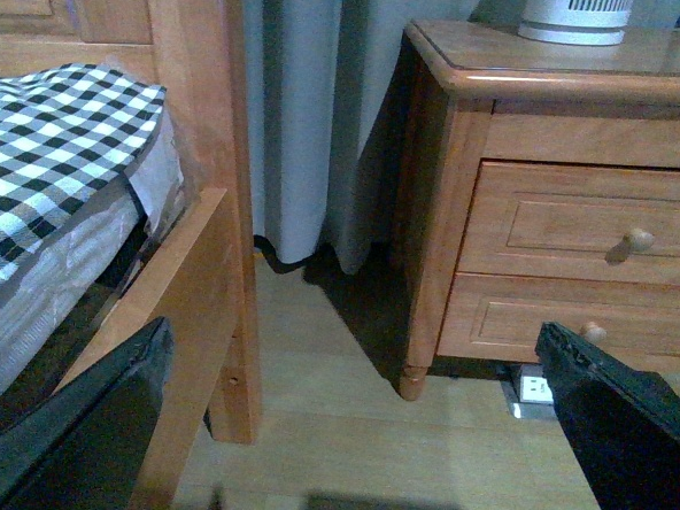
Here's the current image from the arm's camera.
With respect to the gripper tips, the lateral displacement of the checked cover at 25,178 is 15.7 cm to the left.
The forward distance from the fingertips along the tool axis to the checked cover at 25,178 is 14.3 cm.
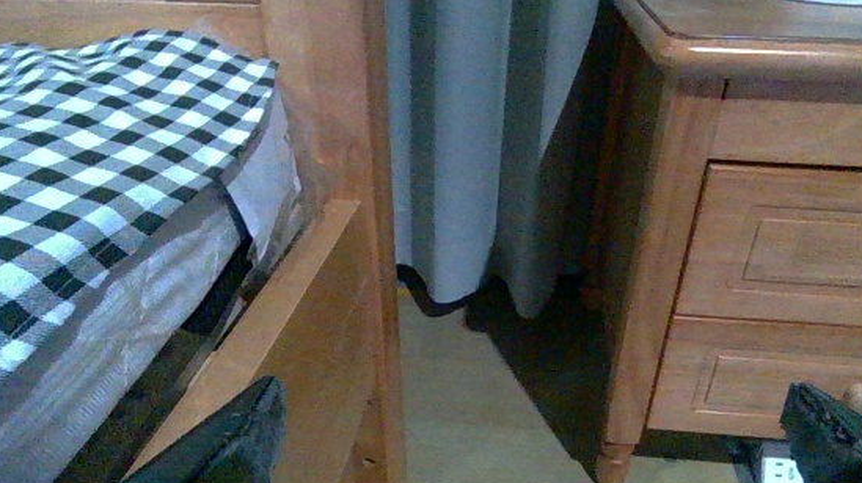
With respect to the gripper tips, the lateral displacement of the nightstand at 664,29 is 12.3 cm to the right.
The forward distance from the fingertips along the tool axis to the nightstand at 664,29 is 38.1 cm.
